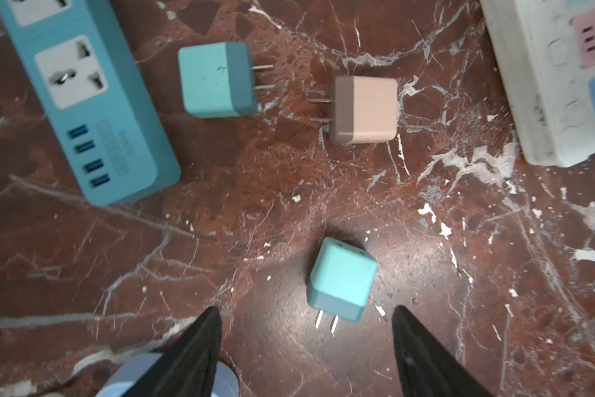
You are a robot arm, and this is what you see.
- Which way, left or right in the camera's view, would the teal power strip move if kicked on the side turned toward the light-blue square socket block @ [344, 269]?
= left
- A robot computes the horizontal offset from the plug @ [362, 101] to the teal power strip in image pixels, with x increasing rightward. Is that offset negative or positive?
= negative
